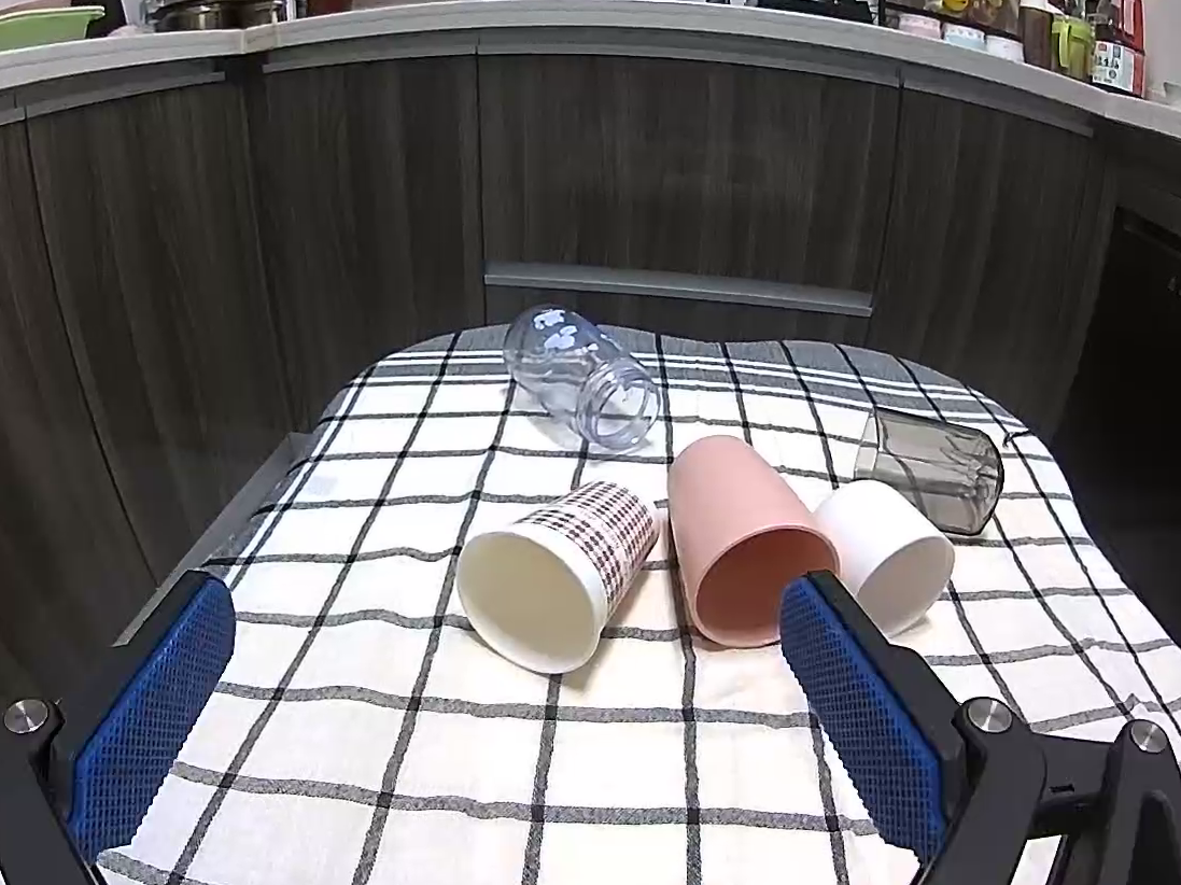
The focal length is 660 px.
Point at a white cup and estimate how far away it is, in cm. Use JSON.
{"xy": [886, 553], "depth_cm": 25.5}
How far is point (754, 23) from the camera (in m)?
0.696
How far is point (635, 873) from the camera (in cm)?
18.8
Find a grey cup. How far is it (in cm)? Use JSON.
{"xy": [933, 467], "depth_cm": 33.6}
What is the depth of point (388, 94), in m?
0.863
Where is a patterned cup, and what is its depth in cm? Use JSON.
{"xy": [557, 575], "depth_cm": 25.9}
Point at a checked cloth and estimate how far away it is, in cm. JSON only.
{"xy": [515, 842], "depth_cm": 20.3}
